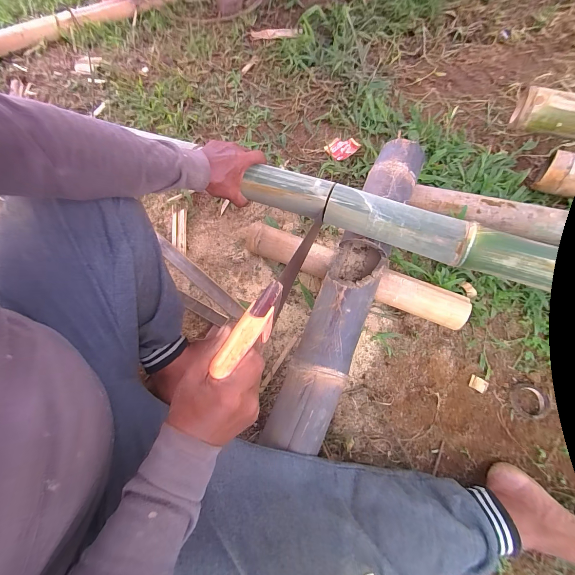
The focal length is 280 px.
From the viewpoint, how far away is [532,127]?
2.131 ft

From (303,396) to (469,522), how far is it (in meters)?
0.296

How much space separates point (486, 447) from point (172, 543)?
55.5cm

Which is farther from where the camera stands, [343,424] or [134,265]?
[343,424]

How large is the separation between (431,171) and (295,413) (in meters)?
0.662

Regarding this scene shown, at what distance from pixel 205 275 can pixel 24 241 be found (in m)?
0.339

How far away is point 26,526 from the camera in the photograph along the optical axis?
186 millimetres

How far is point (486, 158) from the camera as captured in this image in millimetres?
725

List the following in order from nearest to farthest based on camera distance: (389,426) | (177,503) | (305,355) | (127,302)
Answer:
(177,503) → (127,302) → (305,355) → (389,426)

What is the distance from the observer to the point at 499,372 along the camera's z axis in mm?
570

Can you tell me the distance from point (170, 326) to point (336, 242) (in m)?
0.433

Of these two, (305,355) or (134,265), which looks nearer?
(134,265)

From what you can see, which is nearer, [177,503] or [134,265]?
[177,503]

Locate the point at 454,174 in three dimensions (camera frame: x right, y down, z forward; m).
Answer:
(0.429, -0.290, 0.716)

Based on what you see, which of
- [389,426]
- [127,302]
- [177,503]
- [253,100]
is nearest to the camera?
[177,503]

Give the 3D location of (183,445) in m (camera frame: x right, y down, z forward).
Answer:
(-0.098, 0.149, 0.264)

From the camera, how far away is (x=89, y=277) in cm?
37.4

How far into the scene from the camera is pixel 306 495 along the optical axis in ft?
1.260

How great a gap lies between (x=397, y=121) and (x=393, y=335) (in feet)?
1.978

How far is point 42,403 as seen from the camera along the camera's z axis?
0.248 m

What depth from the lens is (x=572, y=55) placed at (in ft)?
3.003

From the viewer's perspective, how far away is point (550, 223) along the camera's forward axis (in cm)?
55.8

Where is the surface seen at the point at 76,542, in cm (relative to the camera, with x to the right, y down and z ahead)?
(-20.4, 24.6, 26.9)
